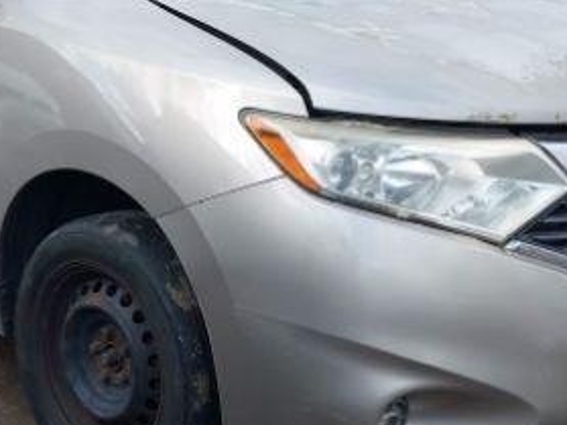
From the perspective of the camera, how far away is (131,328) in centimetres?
260

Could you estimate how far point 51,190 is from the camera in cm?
285

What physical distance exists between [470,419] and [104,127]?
1042 millimetres

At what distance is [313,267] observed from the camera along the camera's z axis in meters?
2.21

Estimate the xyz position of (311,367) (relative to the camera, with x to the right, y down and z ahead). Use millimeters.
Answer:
(56, 314, 2261)

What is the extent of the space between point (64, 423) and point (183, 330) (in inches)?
25.3

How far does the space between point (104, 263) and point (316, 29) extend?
0.74 metres

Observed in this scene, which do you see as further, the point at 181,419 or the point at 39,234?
the point at 39,234

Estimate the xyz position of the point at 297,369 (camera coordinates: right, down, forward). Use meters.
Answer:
(0.03, 0.32, 2.27)

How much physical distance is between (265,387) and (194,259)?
1.02 feet

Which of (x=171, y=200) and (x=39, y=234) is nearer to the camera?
(x=171, y=200)

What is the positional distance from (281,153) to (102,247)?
57 centimetres

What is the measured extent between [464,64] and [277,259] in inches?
24.9

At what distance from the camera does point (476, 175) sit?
7.44 feet

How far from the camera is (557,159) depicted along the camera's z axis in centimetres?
232

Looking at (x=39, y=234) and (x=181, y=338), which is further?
(x=39, y=234)

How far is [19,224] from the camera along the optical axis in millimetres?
2946

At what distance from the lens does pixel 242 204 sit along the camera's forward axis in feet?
7.47

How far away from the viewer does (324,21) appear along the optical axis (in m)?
2.60

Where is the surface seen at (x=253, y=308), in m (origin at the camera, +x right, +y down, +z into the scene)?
(-0.06, 0.20, 2.29)

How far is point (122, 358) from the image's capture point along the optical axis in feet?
8.95
